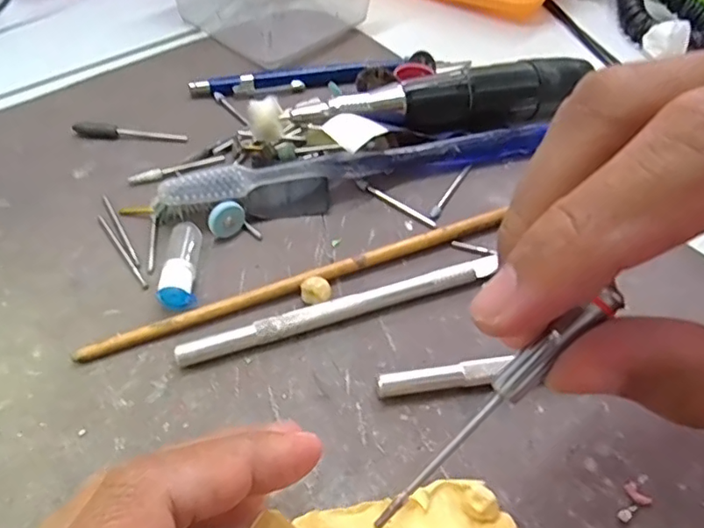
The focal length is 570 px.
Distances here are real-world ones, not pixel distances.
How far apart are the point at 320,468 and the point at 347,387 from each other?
29mm

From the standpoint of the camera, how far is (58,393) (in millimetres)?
184

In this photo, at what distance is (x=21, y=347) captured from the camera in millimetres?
193

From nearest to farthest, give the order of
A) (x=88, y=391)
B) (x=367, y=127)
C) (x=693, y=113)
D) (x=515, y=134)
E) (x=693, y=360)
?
(x=693, y=113), (x=693, y=360), (x=88, y=391), (x=367, y=127), (x=515, y=134)

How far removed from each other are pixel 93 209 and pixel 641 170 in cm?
21.4

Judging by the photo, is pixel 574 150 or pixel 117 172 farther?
pixel 117 172

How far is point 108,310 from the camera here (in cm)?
20.5

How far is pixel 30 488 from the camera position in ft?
0.539

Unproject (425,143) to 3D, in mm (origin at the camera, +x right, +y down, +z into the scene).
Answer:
(33, -55, 261)

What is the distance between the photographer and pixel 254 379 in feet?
0.632

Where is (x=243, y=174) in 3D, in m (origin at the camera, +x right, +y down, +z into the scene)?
(-0.044, -0.037, 0.229)

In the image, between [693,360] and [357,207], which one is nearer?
[693,360]

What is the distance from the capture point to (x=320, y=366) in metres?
0.198

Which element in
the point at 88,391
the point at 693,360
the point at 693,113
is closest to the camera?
the point at 693,113

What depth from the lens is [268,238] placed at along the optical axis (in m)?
0.234

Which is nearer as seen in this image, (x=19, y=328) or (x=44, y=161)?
(x=19, y=328)

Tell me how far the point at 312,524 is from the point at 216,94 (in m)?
0.216

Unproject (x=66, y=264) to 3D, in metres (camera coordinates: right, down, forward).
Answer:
(-0.112, 0.000, 0.217)

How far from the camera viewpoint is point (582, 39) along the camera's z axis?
0.352 m

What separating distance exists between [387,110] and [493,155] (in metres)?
0.054

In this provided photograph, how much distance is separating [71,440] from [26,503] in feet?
0.068

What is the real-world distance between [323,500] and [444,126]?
17.8 centimetres

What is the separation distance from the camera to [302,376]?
19.5 cm
